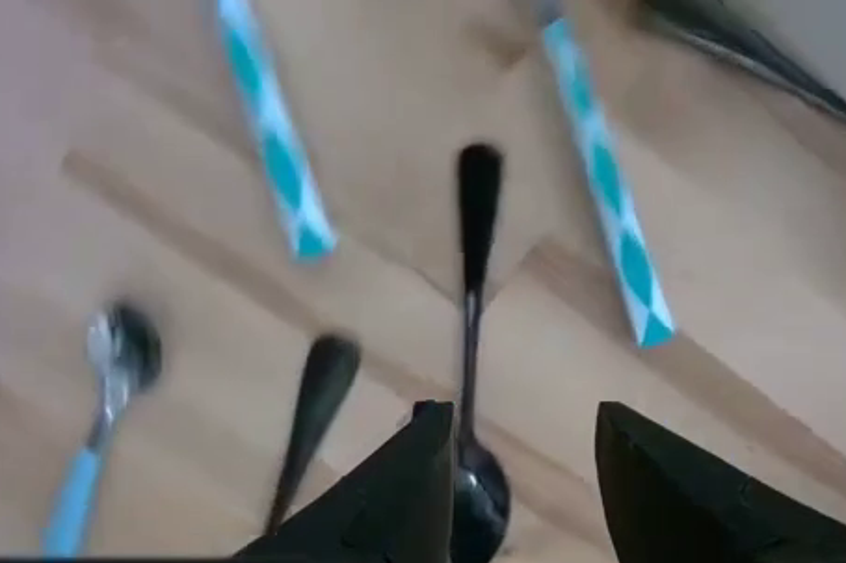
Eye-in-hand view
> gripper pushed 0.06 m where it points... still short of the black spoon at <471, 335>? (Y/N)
Y.
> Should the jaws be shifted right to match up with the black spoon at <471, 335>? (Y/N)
N.
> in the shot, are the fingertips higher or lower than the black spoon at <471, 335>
Lower.
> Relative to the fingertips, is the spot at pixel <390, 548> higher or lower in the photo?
Lower.
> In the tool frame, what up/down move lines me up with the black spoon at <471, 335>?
Down 0.029 m.
